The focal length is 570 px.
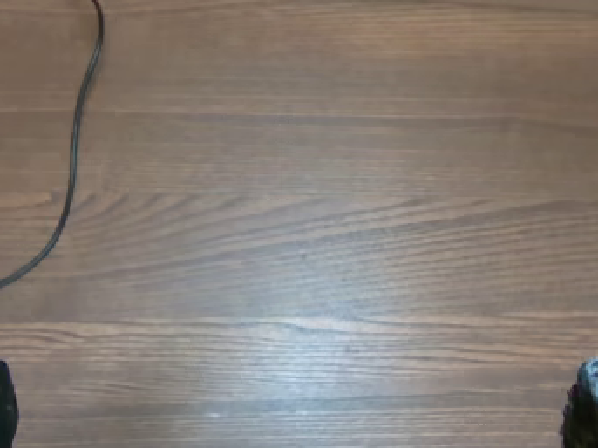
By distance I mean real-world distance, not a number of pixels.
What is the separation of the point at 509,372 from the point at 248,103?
37.3 centimetres

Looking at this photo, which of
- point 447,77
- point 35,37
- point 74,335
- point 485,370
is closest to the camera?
point 74,335

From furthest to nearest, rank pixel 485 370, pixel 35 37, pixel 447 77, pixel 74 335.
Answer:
pixel 447 77 > pixel 35 37 > pixel 485 370 > pixel 74 335

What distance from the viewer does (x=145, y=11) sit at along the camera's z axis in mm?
610

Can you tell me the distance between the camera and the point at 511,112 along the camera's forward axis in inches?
25.23

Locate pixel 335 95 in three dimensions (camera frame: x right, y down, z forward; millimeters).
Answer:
(40, -141, 613)

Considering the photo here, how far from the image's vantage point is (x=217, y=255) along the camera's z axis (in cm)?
53.9

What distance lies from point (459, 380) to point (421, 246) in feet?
0.433

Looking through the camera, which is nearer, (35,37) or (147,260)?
(147,260)

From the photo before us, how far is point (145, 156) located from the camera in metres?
0.559

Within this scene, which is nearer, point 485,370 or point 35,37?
point 485,370

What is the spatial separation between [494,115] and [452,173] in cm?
9.4

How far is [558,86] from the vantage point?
2.175 feet

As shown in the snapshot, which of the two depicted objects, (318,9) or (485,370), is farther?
(318,9)

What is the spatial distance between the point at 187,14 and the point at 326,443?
1.519 feet

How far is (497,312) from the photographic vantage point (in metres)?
0.563

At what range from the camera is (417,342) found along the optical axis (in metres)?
0.542

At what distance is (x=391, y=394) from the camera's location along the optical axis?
1.717 ft

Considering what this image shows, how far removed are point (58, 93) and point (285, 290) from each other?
302 millimetres

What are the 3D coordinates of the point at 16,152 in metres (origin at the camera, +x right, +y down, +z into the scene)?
(-0.272, -0.069, 0.540)

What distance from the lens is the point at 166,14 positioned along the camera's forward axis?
613 mm

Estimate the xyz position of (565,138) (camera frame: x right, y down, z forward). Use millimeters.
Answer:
(305, -98, 641)
